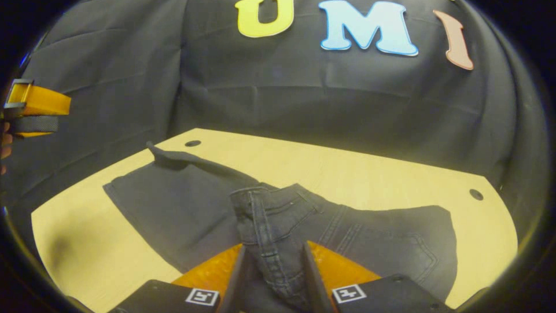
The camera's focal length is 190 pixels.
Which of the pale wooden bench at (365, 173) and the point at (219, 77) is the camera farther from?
The point at (219, 77).
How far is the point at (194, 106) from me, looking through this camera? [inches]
33.5 in.
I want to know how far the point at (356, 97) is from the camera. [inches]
20.8 in.
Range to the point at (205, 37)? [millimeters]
682 mm.
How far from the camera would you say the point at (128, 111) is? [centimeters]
70.6 cm.
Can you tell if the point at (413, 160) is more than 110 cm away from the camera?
No.
